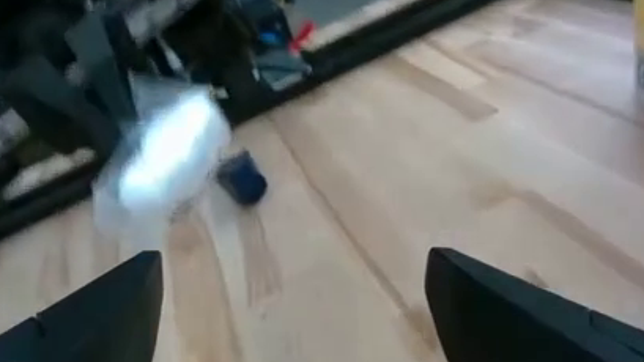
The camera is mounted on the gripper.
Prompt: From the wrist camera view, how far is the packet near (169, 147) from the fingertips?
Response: The packet near (169, 147) is 116 millimeters away.

